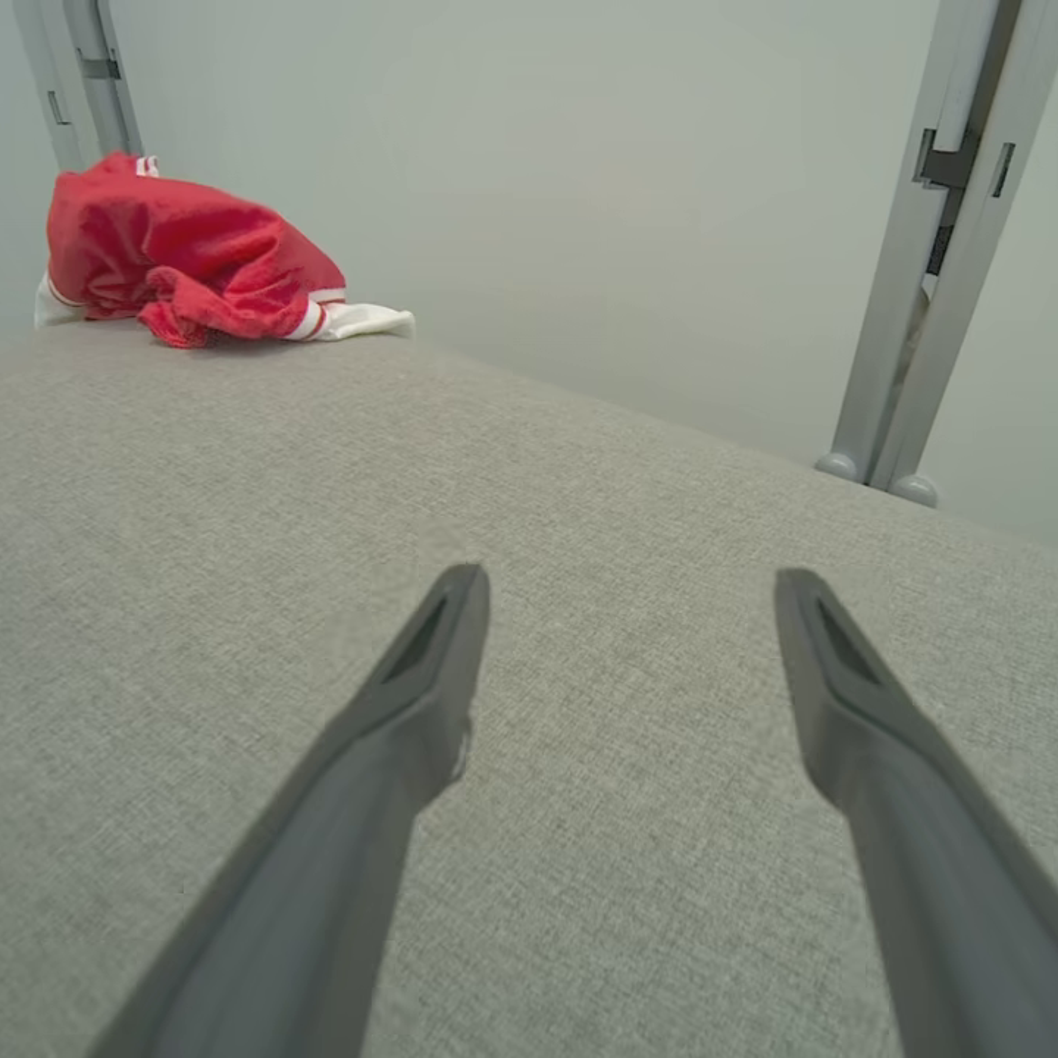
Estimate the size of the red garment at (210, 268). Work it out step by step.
Real span: about 17.2 cm
Opposite edges: (49, 216), (322, 305)
Apparent span = sqrt((322 - 49)^2 + (305 - 216)^2) = 287 px
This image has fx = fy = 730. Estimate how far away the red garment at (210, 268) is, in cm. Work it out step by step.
Depth = focal length * real span / apparent span = 730 * 17.2 / 287 = 43.7 cm
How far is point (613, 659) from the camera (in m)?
0.239
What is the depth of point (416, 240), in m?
0.794
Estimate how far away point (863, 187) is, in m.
0.550
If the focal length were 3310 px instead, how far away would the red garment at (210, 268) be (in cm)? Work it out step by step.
Depth = focal length * real span / apparent span = 3310 * 17.2 / 287 = 198.4 cm
